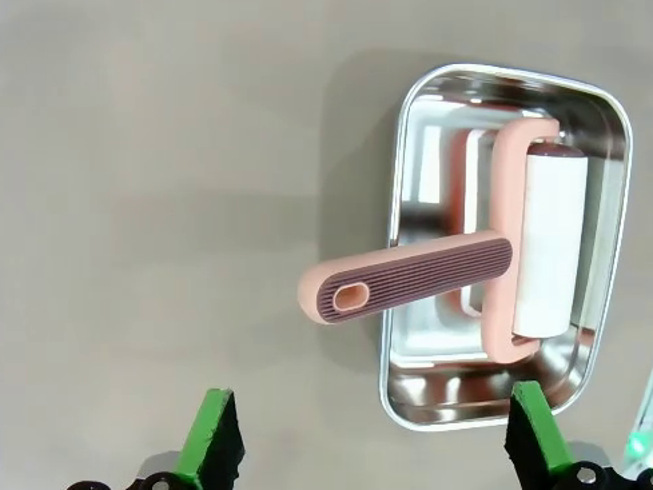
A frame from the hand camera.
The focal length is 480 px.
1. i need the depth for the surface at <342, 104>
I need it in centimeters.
24.9 centimeters.
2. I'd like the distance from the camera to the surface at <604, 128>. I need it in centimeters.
22.1 centimeters.
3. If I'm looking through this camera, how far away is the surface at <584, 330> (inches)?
9.7 inches.
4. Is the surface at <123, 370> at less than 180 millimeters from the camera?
No.
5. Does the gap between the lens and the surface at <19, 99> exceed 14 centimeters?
Yes.
